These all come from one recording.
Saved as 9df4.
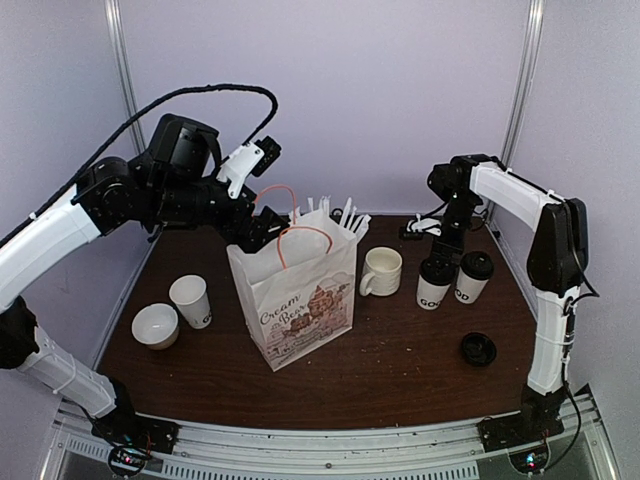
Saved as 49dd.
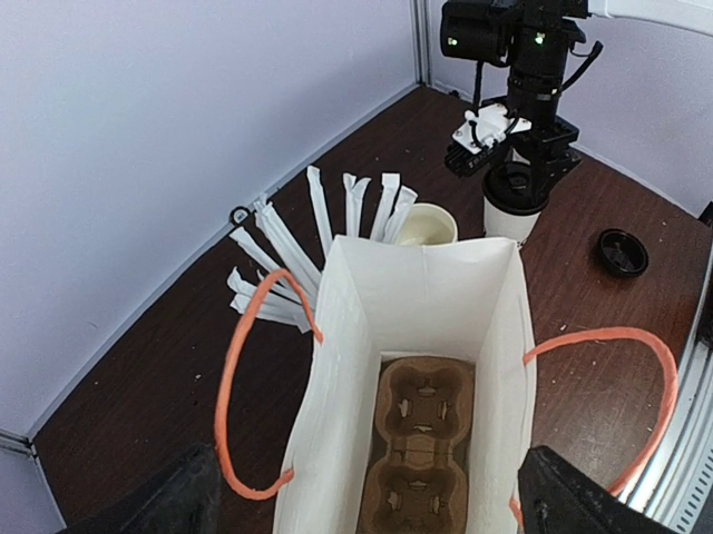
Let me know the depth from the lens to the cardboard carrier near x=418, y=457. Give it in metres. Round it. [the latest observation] 0.37 m
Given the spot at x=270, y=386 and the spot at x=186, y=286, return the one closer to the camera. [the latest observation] the spot at x=270, y=386
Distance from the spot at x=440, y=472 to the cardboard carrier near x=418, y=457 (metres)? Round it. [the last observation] 0.03 m
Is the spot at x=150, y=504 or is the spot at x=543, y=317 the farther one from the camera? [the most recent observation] the spot at x=543, y=317
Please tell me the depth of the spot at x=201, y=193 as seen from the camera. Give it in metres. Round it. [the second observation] 0.58 m
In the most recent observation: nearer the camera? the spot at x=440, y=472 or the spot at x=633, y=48 the spot at x=440, y=472
